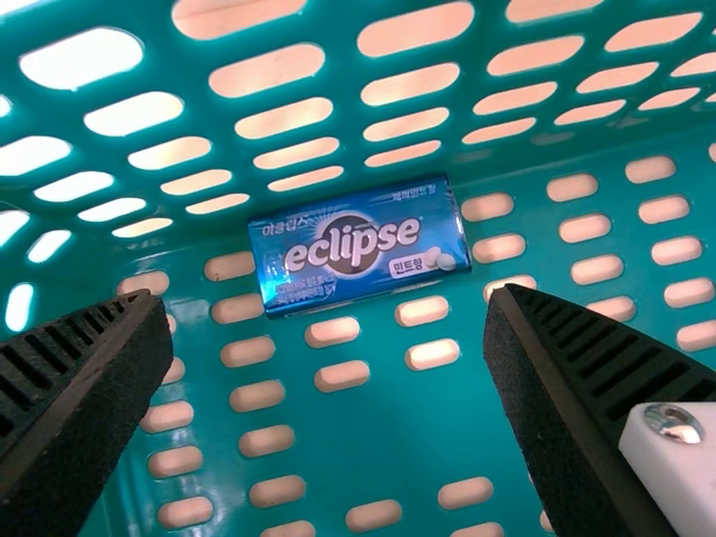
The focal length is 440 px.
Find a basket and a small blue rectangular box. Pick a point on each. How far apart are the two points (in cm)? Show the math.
Basket: pixel (160, 122), depth ≈ 10.4 cm
Small blue rectangular box: pixel (347, 248), depth ≈ 15.8 cm
Offset across the image ≈ 5.2 cm
Depth offset = 15.8 − 10.4 = 5.4 cm
Straight-line distance = √(offset across the image² + depth offset²) = √(5.2² + 5.4²) = 7.5 cm
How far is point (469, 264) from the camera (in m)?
0.16
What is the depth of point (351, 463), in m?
0.17
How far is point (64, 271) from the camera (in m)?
0.16
